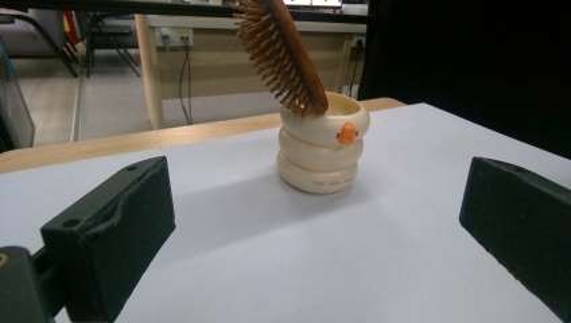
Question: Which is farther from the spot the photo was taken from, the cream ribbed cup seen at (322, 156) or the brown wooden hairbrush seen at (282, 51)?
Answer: cream ribbed cup

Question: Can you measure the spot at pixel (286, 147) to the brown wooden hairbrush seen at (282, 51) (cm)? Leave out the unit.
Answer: 11.7

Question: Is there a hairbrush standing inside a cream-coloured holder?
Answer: Yes, there is.

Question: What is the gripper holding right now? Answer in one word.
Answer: Nothing

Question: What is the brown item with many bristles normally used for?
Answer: Brushing hair

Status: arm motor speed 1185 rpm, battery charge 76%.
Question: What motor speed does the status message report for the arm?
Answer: The arm motor speed is 1185 rpm.

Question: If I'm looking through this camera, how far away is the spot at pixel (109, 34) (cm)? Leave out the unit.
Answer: 278.7

